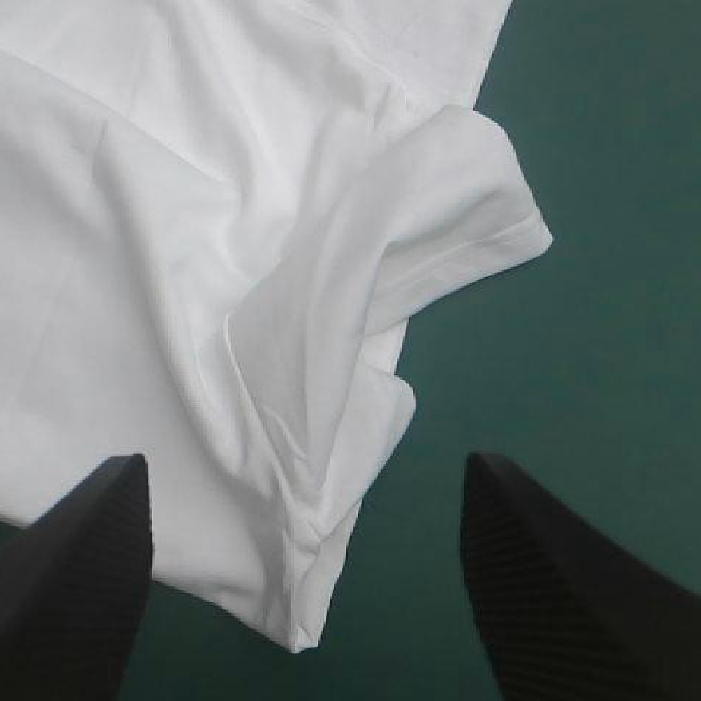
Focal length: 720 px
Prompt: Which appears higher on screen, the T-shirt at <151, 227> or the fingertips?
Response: the T-shirt at <151, 227>

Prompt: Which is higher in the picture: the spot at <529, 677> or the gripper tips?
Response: the gripper tips

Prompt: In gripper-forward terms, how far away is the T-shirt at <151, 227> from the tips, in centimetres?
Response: around 19.3 centimetres

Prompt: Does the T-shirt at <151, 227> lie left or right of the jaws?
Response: left

